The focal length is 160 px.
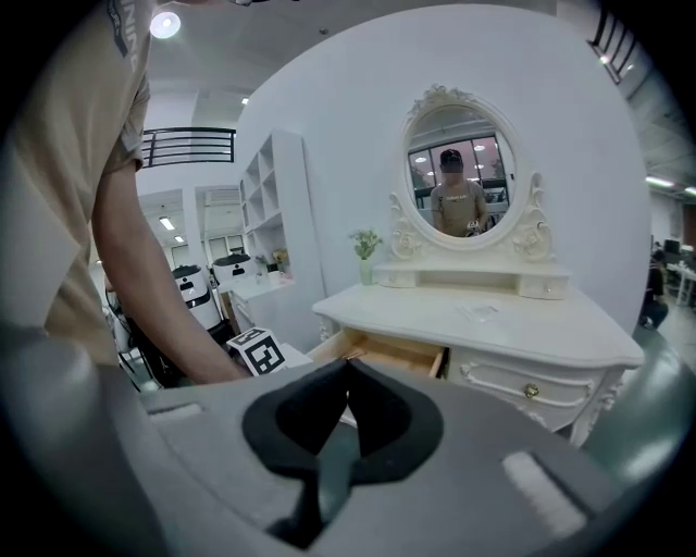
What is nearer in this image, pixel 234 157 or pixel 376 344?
pixel 376 344

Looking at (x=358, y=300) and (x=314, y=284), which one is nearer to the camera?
(x=358, y=300)

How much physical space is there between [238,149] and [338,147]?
8.437 feet

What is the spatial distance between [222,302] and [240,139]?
2637 mm

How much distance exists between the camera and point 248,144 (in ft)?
5.80

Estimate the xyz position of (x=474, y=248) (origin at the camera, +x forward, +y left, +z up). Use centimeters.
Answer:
(55.5, -50.6, 11.1)

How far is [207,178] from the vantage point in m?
2.10

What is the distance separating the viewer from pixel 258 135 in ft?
5.02

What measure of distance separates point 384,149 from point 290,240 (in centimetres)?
82.6

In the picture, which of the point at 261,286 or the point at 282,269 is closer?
the point at 261,286

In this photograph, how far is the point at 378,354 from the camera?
1.683 ft

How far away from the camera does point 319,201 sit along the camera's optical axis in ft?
3.75

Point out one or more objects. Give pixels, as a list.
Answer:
- gold knob (530,391)

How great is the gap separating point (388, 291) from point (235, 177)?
11.247 ft

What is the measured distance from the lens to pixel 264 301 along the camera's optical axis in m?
1.01

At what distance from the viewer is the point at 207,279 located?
6.335 ft

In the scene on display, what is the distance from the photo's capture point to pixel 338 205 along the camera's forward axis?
1.02 metres

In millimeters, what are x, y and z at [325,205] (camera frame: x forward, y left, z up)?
(1108, 153, 507)
